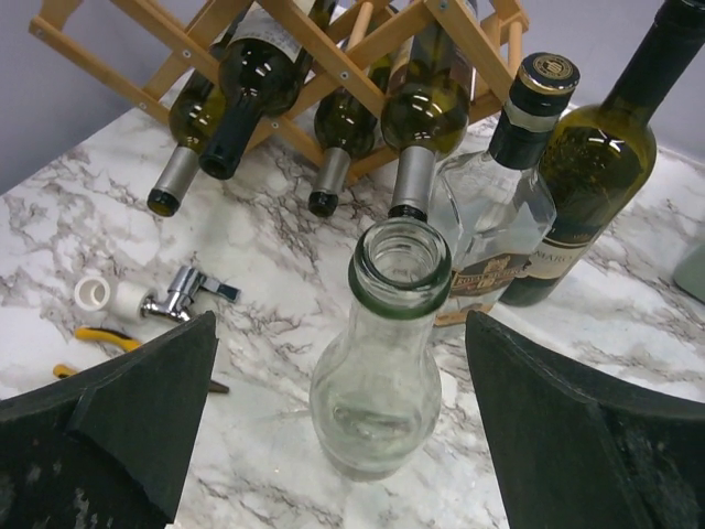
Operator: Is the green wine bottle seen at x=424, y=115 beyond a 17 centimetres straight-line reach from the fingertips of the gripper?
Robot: Yes.
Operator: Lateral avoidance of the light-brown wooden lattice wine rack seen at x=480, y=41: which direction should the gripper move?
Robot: Left.
